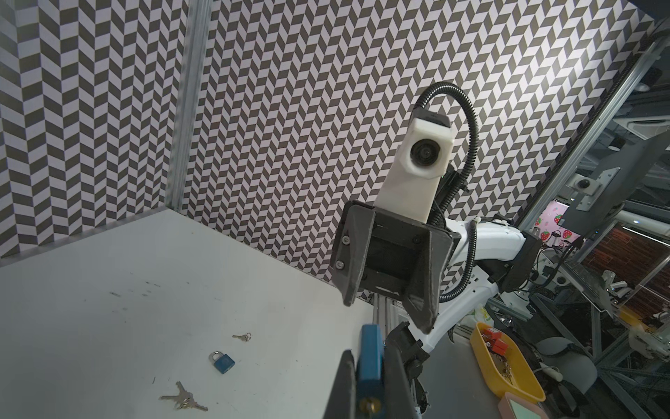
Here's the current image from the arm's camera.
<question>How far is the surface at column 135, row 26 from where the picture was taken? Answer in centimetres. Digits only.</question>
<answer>47.7</answer>
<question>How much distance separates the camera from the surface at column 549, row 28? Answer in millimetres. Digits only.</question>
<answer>558</answer>
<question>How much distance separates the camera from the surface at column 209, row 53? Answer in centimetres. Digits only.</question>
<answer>62.5</answer>
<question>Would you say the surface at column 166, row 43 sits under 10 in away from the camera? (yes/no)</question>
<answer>no</answer>
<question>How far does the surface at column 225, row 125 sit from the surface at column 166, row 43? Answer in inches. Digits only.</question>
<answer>7.6</answer>
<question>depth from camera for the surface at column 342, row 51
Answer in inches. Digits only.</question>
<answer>23.7</answer>
